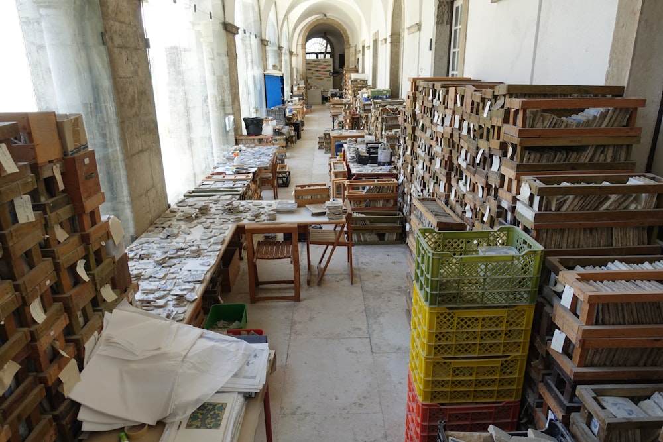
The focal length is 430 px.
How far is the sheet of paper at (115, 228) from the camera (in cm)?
298.4
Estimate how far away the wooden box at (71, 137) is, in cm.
259.2
